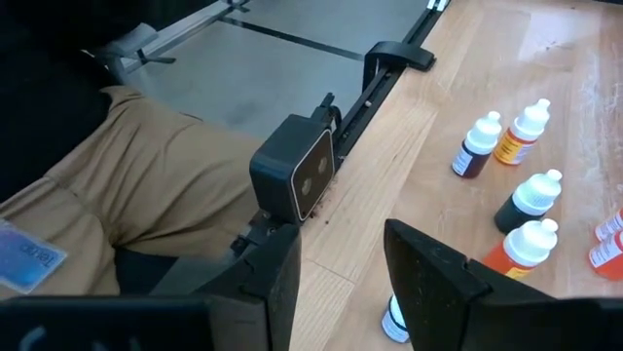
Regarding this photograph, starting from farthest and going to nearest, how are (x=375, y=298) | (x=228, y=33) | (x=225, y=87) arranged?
(x=228, y=33) > (x=225, y=87) > (x=375, y=298)

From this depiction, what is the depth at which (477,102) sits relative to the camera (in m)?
0.262

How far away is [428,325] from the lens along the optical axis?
0.075 m

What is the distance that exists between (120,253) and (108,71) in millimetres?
372

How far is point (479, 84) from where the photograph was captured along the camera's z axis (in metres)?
0.278

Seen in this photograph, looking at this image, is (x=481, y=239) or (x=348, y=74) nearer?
(x=481, y=239)

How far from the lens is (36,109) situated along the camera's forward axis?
46.4 centimetres

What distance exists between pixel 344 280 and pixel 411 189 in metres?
0.077

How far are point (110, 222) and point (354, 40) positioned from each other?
1767mm

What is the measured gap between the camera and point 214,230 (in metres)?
0.552

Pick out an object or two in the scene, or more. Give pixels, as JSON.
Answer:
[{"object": "bottle cap", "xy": [396, 312]}]

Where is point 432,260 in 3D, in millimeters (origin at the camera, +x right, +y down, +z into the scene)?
(28, 20, 74)

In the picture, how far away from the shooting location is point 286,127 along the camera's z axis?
170mm

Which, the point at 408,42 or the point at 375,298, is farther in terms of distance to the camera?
the point at 408,42

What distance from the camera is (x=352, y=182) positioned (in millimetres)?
211

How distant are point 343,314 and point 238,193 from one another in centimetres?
40.6

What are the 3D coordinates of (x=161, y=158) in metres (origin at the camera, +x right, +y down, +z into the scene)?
(-0.255, -0.031, 0.527)

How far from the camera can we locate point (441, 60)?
11.87 inches
